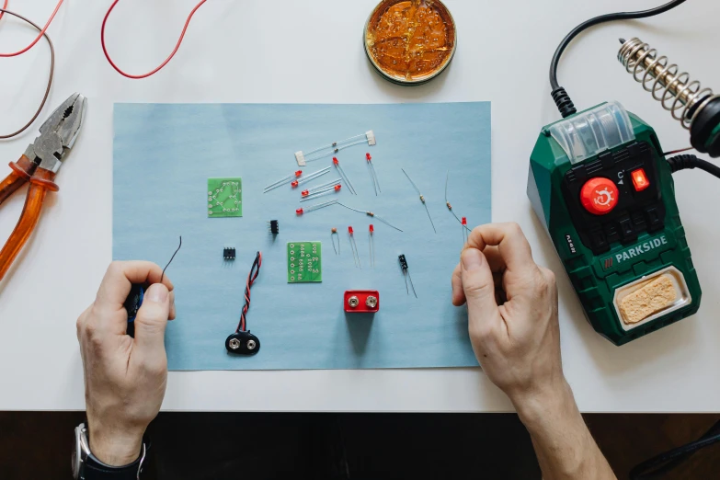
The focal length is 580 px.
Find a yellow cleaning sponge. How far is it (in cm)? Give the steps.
Location: (648, 300)
Edges: (622, 315), (673, 284)
Apparent size = √((673 − 622)² + (315 − 284)²) = 60 px
Physical size ≈ 4.4 cm
Depth = focal length × physical size / apparent size = 580 × 4.4 / 60 = 42.5 cm
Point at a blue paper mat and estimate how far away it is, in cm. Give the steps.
Location: (265, 158)
Edges: (113, 208), (461, 246)
Apparent size = √((461 − 113)² + (246 − 208)²) = 350 px
Physical size ≈ 27.8 cm
Depth = focal length × physical size / apparent size = 580 × 27.8 / 350 = 46.1 cm
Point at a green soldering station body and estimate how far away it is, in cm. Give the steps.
Location: (612, 218)
Edges: (577, 113), (653, 330)
Apparent size = √((653 − 577)² + (330 − 113)²) = 230 px
Physical size ≈ 16.9 cm
Depth = focal length × physical size / apparent size = 580 × 16.9 / 230 = 42.6 cm
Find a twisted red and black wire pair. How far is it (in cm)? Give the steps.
Location: (247, 291)
Edges: (239, 331), (258, 252)
Apparent size = √((258 − 239)² + (331 − 252)²) = 81 px
Physical size ≈ 6.4 cm
Depth = focal length × physical size / apparent size = 580 × 6.4 / 81 = 45.8 cm
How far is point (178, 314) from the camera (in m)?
0.46
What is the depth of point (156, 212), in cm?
46.2
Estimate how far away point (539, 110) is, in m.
0.46
